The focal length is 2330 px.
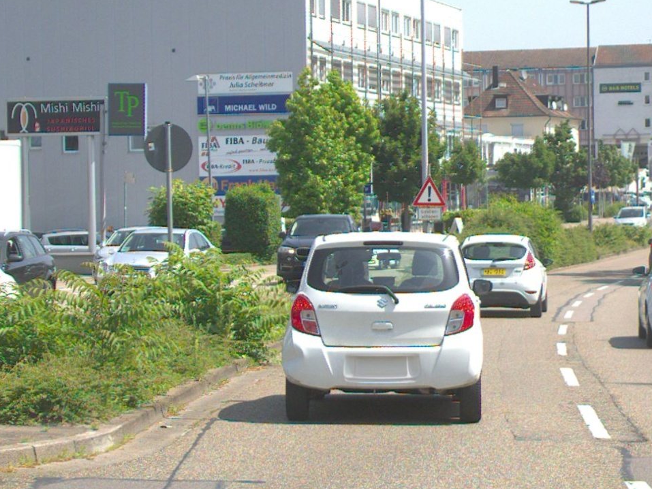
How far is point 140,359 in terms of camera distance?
61.2ft

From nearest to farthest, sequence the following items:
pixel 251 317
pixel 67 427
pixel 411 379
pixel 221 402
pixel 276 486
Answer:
pixel 276 486
pixel 67 427
pixel 411 379
pixel 221 402
pixel 251 317

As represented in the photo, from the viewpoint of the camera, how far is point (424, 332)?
18008mm

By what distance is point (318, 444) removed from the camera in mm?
17041

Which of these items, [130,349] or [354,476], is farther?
[130,349]

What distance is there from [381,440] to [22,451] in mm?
3390

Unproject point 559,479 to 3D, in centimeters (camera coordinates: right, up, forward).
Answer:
(148, -148, 1478)

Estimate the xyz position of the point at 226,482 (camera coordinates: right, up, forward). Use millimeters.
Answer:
(-612, -1457, 14367)

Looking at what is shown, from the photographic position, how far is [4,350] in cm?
1856

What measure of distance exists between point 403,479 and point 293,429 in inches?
139

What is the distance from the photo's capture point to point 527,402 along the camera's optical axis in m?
21.2

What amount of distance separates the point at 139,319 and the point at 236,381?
429 cm

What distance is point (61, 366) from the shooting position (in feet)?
60.3

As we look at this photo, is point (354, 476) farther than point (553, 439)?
No

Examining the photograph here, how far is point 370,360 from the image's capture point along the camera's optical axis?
1802cm

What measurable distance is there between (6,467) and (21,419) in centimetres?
198

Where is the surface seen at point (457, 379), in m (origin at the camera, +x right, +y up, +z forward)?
(1.01, -1.03, 17.95)

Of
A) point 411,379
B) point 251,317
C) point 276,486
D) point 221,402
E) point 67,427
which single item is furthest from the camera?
point 251,317

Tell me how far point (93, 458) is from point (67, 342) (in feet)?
12.0

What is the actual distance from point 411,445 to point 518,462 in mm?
1477

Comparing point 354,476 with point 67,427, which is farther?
point 67,427

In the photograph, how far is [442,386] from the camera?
58.9 ft

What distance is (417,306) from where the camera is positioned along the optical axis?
18.0 m
